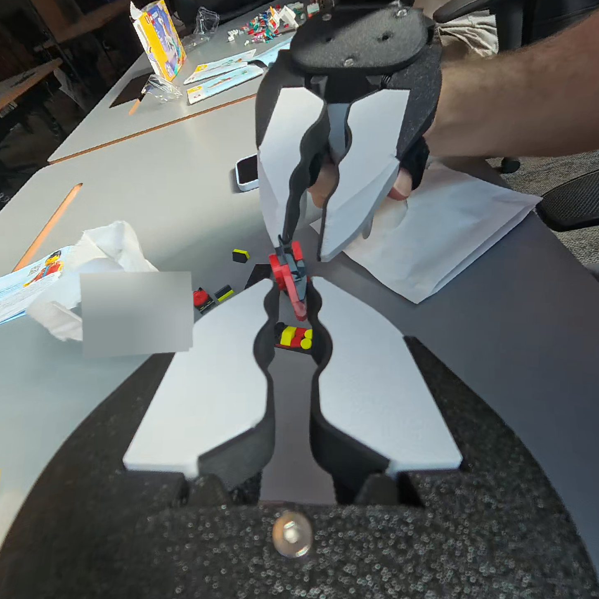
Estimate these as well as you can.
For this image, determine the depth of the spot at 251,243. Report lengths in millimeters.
350 mm
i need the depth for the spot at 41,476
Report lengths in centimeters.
6.0 cm
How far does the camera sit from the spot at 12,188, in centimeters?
289.5 cm
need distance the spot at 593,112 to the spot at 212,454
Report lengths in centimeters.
36.9 cm
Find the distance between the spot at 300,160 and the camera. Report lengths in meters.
0.161 m
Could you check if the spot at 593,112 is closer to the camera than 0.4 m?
yes
